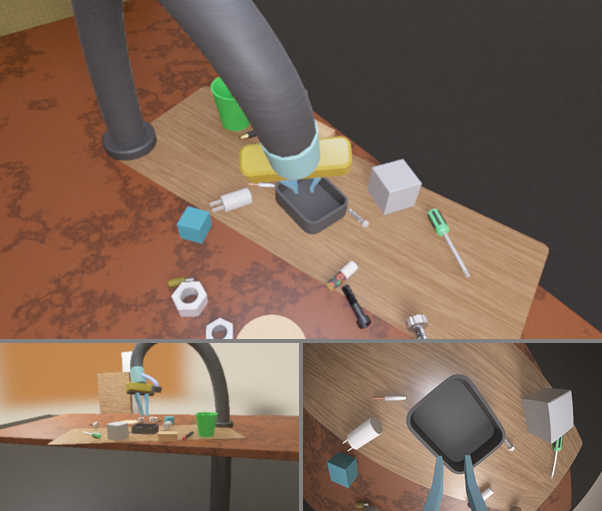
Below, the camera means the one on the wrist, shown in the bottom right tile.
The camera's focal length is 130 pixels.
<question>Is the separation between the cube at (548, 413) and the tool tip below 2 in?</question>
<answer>Nope</answer>
